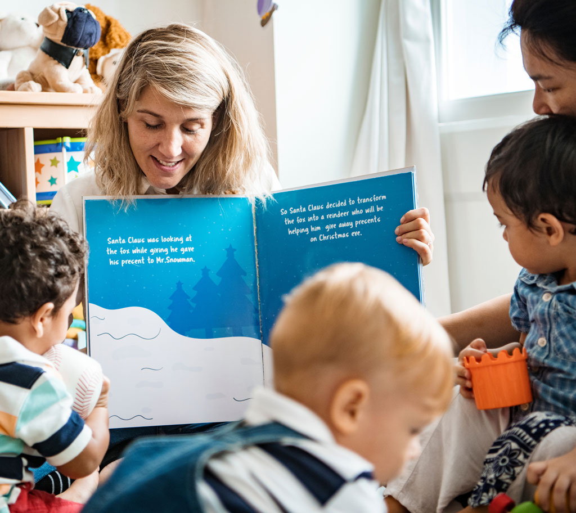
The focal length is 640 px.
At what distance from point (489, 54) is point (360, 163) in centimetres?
53

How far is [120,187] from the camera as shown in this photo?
1.36 metres

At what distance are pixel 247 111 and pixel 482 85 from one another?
3.16 ft

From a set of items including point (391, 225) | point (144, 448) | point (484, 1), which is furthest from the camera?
point (484, 1)

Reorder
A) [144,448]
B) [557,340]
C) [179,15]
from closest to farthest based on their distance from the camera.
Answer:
[144,448]
[557,340]
[179,15]

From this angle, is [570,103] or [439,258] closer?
[570,103]

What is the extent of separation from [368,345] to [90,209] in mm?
877

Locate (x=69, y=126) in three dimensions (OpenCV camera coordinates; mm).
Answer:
(-663, -393, 1930)

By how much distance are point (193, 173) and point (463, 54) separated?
1.13 meters

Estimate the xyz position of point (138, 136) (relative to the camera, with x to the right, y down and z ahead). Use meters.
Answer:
(-0.32, -0.26, 1.36)

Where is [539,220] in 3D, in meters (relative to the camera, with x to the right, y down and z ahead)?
(0.39, -0.06, 1.00)

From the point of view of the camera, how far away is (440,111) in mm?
2139

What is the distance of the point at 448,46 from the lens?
213 cm

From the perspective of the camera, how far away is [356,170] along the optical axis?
219 centimetres

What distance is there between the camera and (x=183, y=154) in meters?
1.40

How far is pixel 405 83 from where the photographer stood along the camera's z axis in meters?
2.12

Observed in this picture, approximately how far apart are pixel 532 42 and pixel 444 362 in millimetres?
664

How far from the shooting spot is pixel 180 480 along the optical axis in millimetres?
584

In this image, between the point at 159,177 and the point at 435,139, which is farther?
the point at 435,139

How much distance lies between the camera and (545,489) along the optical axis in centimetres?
83

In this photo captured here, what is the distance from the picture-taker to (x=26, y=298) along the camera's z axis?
3.24 ft

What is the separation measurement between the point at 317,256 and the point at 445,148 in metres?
0.97

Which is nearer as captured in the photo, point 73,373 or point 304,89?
point 73,373
